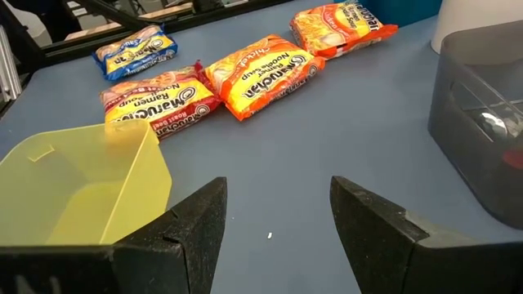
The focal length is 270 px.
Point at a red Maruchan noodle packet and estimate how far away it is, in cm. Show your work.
Pixel: (172, 99)
Opposite edges: (105, 120), (212, 91)
Apparent size = sqrt((212 - 105)^2 + (120 - 91)^2) = 111 px
True size ≈ 11.8 cm
Depth = focal length * true size / apparent size = 270 * 11.8 / 111 = 28.7 cm
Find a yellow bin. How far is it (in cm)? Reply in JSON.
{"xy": [86, 180], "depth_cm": 26.9}
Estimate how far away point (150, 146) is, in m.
0.215
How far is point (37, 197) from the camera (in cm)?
23.7
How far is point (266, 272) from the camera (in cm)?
18.5
